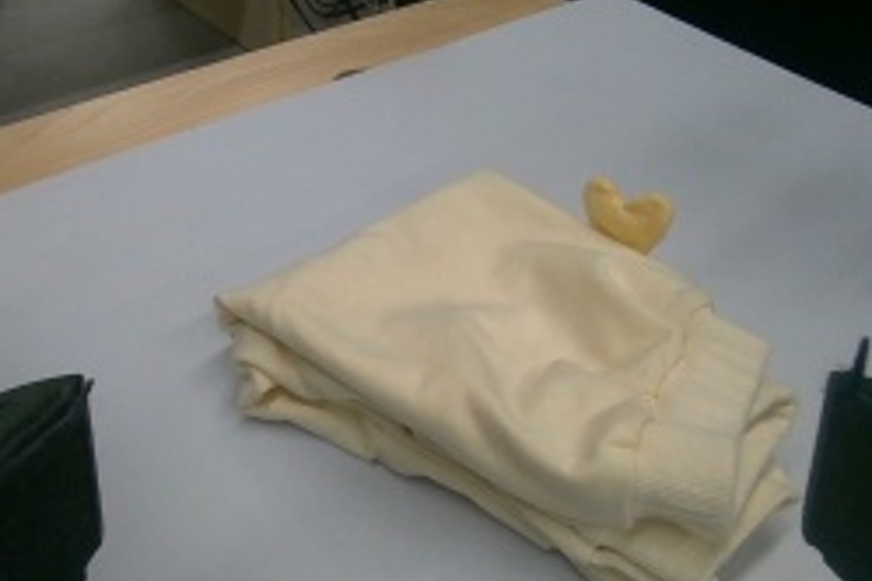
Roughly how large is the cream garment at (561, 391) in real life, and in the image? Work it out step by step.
True size ≈ 19.6 cm
Endpoints: (305, 260), (779, 503)
Size in pixels = sqrt((779 - 305)^2 + (503 - 260)^2) = 533 px
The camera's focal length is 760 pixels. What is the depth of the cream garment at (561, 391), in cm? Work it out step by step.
Distance = focal length * true size / size in pixels = 760 * 19.6 / 533 = 27.9 cm
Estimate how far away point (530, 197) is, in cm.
35.9
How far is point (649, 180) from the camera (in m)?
0.437
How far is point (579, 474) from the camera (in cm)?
22.2
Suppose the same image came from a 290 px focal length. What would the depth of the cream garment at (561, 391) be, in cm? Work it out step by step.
Distance = focal length * true size / size in pixels = 290 * 19.6 / 533 = 10.7 cm
